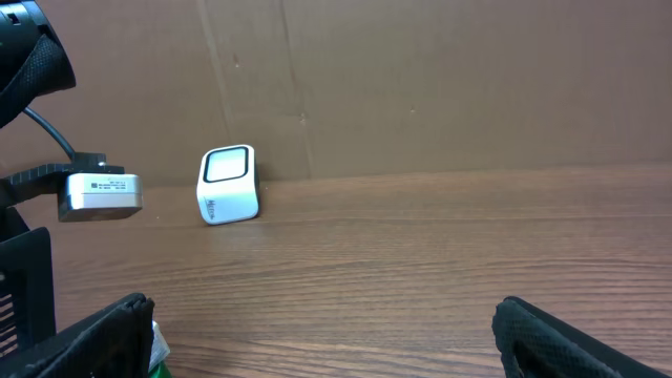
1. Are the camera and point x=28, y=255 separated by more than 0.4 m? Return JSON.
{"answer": false}
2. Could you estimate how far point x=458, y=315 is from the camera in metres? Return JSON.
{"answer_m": 0.317}
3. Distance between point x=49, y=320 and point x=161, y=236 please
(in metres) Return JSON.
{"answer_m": 0.364}
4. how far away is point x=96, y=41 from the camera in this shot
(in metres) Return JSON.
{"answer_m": 0.622}
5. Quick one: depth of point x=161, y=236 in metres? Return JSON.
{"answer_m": 0.527}
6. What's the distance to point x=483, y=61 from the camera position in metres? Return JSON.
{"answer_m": 0.522}
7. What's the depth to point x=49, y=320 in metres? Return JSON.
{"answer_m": 0.181}
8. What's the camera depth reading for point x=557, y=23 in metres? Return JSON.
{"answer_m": 0.484}
